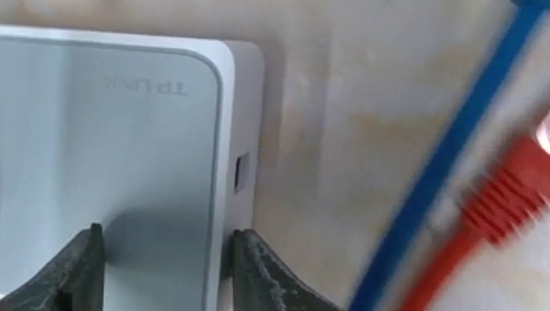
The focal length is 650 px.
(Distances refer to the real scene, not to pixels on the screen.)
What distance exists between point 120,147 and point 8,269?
0.046 meters

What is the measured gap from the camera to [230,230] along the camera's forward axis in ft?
0.471

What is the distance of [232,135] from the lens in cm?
13.6

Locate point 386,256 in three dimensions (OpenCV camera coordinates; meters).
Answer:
(0.024, 0.022, 0.145)

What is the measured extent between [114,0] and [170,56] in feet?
0.128

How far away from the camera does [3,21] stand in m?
0.173

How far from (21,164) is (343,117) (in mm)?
76

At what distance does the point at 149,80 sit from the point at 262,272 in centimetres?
5.0

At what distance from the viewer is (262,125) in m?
0.159

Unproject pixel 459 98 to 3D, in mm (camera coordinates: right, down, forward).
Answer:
(39, -12, 147)

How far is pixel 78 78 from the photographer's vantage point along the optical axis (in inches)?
5.56

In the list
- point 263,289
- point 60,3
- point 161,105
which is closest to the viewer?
point 263,289

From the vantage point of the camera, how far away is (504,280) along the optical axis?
0.493ft

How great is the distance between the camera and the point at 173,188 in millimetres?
139

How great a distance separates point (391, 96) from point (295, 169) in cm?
2.8

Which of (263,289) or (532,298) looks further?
(532,298)

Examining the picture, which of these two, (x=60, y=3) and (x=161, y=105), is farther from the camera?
(x=60, y=3)

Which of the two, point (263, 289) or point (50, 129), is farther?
point (50, 129)

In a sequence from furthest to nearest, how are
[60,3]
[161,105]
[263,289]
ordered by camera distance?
[60,3] → [161,105] → [263,289]

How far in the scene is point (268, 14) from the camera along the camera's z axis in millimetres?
155

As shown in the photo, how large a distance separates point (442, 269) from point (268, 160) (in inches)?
1.83

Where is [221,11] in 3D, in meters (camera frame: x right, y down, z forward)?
(-0.013, -0.035, 0.157)

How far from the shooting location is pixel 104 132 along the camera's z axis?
14.1 centimetres
